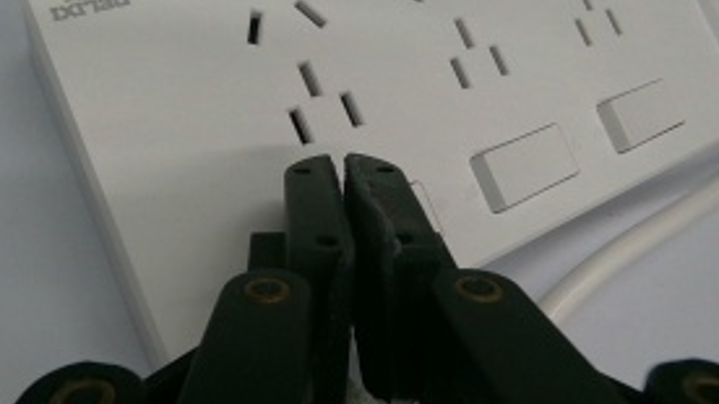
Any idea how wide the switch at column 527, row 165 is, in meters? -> 0.013 m.
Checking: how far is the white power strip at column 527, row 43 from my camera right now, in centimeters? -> 14.2 cm.
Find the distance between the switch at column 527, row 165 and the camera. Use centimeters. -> 13.2 cm.
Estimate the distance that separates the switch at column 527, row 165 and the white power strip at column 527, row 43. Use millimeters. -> 33 mm.
